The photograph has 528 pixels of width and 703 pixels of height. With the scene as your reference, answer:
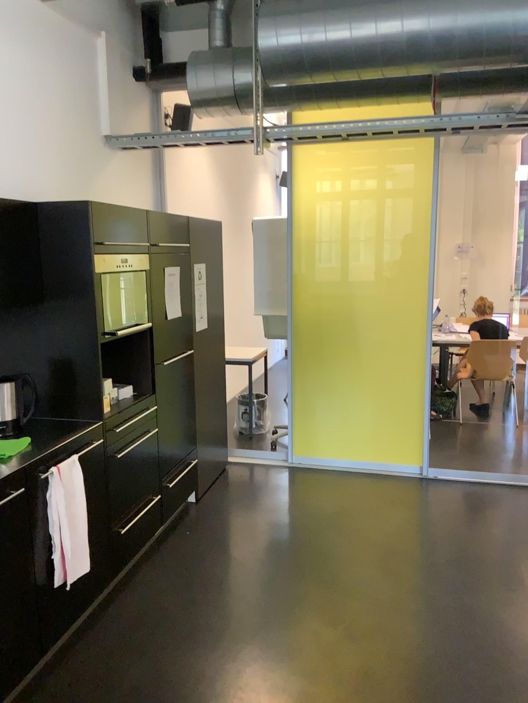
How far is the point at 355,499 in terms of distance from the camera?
3885 mm

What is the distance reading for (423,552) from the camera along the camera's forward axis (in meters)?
3.20

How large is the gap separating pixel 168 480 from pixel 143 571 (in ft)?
1.85

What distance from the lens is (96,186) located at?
3.66 metres

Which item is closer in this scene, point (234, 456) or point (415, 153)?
point (415, 153)

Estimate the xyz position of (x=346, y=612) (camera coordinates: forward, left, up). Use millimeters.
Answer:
(2680, -384, -1235)

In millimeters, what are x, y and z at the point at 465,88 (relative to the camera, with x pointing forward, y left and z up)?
(3332, -1153, 1463)

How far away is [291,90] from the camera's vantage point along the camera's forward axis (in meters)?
3.54

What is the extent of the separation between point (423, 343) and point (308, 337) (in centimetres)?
85

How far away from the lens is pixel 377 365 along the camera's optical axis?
4.34 meters

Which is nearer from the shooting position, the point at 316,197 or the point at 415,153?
the point at 415,153

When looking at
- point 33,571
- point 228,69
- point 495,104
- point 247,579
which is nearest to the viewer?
point 33,571

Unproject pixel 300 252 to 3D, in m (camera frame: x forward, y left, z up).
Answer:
(4.34, -0.27, 0.68)

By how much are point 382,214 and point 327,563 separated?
239 cm

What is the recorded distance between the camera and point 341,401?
175 inches

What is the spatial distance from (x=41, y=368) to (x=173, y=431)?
109 cm

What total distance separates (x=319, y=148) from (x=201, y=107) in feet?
2.91

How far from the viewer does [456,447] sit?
16.1 ft

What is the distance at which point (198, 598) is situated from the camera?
2.79 metres

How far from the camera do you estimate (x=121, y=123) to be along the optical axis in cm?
406

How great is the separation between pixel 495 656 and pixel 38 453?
2.01 metres

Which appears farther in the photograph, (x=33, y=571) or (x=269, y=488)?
(x=269, y=488)

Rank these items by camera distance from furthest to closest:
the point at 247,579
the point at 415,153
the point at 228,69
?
the point at 415,153 → the point at 228,69 → the point at 247,579
